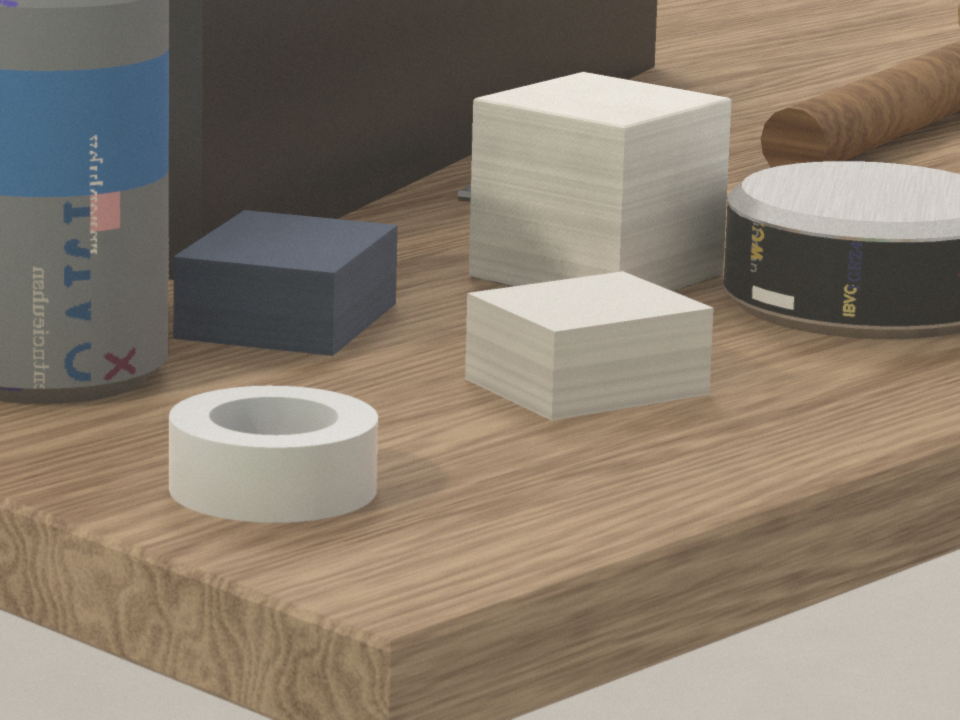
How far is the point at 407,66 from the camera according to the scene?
1.169 metres

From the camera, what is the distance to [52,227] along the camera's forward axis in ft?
2.993

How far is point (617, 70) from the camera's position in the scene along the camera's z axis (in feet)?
4.431

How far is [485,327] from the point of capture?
0.952 m

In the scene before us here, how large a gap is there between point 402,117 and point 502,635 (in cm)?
40.5

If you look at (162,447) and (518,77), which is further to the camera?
(518,77)

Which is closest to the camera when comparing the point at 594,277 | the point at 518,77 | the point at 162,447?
the point at 162,447

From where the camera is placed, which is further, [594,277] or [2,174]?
[594,277]

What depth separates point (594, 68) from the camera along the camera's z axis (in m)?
1.328

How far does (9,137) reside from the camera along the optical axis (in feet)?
2.971

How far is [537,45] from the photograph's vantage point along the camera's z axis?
1.272 metres

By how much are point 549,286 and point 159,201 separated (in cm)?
11.2

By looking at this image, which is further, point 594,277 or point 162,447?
point 594,277

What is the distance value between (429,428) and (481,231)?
0.504 ft

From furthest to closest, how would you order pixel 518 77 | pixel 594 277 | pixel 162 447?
1. pixel 518 77
2. pixel 594 277
3. pixel 162 447

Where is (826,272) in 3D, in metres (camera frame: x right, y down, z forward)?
(0.100, -0.025, 1.008)

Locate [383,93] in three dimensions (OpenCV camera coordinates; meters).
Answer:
(-0.032, -0.088, 1.155)

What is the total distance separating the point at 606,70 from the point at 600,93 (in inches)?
10.92

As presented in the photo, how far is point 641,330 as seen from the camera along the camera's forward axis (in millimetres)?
938

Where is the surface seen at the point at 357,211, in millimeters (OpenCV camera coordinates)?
(-40, -49, 1146)

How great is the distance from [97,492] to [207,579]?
6.5cm

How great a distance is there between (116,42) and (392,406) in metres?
0.122

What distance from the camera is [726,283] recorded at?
1.044m
